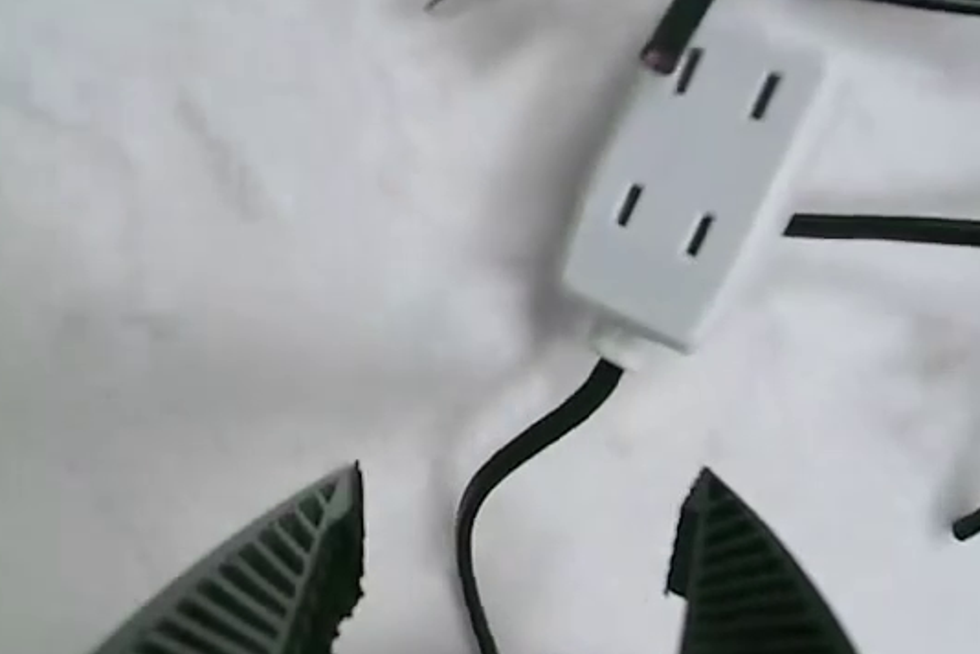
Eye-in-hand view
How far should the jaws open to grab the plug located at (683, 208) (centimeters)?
3.0 centimeters
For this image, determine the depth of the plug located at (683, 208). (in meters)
0.133 meters
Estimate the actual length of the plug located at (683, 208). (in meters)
0.050 meters
